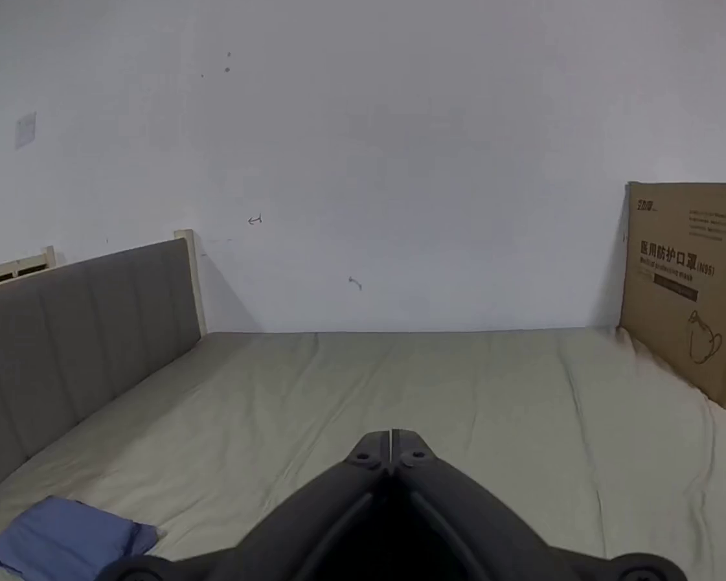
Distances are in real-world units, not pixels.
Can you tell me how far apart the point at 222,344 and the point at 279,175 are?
1.934ft

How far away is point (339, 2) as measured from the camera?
3.230 feet

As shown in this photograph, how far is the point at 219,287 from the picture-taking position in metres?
1.283

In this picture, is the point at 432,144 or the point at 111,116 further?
the point at 111,116

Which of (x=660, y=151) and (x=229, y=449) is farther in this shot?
(x=660, y=151)

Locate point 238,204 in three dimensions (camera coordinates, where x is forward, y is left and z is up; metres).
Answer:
(1.201, 0.429, 0.293)

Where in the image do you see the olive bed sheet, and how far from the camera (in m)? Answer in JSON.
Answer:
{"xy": [438, 387], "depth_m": 0.819}

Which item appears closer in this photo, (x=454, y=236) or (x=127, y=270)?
(x=127, y=270)

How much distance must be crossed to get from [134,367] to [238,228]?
57.4 cm

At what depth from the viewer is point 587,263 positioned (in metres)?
1.075

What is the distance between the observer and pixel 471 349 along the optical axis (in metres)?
1.019

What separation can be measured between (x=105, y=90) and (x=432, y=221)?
1458 mm

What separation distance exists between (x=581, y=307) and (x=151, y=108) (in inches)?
68.26

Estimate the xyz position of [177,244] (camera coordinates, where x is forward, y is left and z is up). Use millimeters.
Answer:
(1140, 627, 151)

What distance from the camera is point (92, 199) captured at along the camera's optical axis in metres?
1.285

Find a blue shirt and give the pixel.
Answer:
(72,549)

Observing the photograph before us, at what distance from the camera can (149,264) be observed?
0.994m

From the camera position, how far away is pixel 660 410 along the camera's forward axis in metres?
0.582

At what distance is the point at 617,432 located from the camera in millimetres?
558
